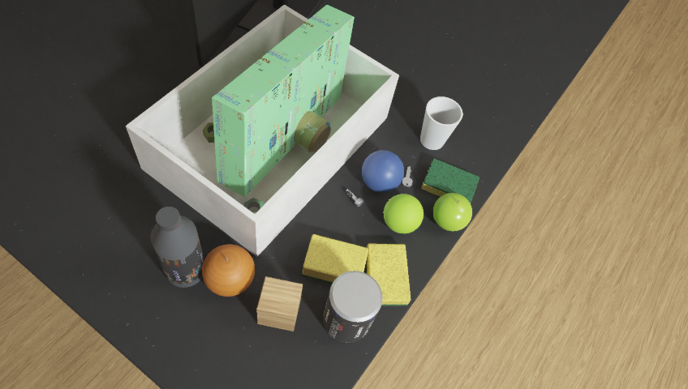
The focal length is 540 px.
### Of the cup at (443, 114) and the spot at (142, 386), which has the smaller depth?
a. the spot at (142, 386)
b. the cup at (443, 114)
b

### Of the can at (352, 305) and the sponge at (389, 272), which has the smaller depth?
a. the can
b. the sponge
a

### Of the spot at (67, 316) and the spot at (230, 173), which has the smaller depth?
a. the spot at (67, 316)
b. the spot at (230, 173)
b

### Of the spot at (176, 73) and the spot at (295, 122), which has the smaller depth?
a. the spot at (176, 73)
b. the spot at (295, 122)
b

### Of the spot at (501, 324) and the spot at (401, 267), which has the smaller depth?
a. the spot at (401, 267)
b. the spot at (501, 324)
a

